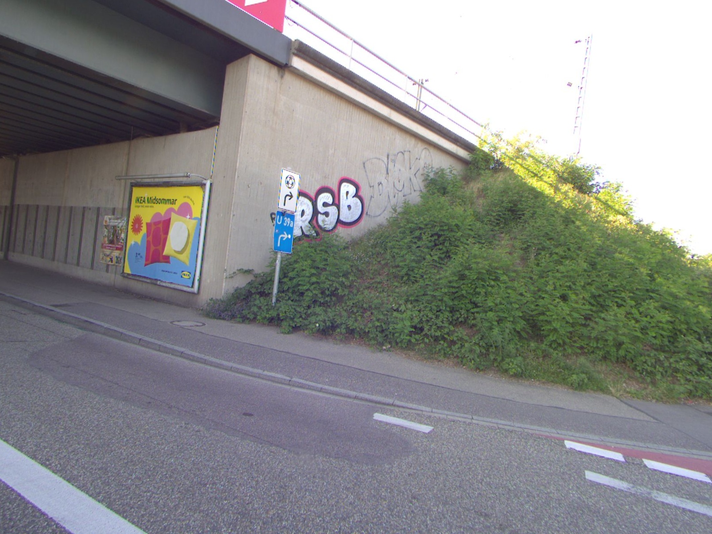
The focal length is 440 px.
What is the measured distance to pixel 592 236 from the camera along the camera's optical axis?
11.7 meters

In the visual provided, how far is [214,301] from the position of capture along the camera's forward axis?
1020 cm

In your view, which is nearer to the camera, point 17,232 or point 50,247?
point 50,247

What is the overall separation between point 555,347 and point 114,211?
1301 cm

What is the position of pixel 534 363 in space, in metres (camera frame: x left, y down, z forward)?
(-3.18, 1.66, 7.89)

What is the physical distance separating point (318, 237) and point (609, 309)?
6907mm

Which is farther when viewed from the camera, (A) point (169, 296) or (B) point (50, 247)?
(B) point (50, 247)

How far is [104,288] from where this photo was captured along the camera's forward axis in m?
13.4

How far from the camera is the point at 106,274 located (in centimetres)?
1380

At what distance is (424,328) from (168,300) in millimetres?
7015

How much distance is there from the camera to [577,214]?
12.1 meters

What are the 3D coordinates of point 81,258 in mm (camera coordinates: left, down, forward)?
(9510, -274, 14913)

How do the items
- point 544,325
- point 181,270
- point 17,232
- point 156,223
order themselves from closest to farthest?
1. point 544,325
2. point 181,270
3. point 156,223
4. point 17,232

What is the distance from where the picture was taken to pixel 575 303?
8691mm

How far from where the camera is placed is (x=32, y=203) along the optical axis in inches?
699

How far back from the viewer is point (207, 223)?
10979 mm

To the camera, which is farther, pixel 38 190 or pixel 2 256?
pixel 2 256

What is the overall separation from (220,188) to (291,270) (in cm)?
265

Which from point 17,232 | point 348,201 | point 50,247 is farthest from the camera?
point 17,232

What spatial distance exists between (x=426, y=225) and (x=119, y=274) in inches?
370

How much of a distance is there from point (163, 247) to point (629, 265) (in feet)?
38.3

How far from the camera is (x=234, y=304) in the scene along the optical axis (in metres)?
10.3

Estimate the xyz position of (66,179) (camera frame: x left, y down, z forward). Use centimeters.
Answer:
(1084, -314, 1616)
